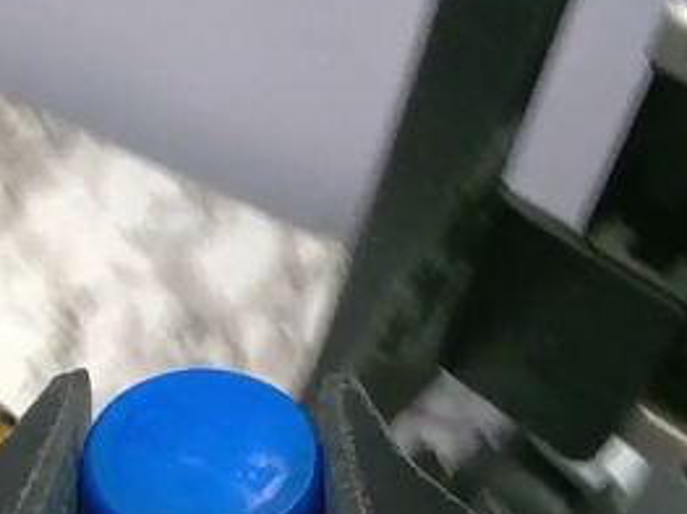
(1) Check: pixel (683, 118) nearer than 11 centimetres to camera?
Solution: No.
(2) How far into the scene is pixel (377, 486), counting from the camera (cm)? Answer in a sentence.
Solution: Measured from the camera, pixel (377, 486) is 10.1 centimetres away.
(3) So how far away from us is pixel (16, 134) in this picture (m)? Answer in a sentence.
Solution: From where the picture was taken, pixel (16, 134) is about 0.741 metres away.
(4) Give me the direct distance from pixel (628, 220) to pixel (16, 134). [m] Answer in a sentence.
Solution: Pixel (628, 220) and pixel (16, 134) sit about 0.624 metres from each other.
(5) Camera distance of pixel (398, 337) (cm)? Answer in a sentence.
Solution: In camera coordinates, pixel (398, 337) has a depth of 18.2 centimetres.
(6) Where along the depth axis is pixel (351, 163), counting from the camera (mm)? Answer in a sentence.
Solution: The range from the camera to pixel (351, 163) is 801 millimetres.
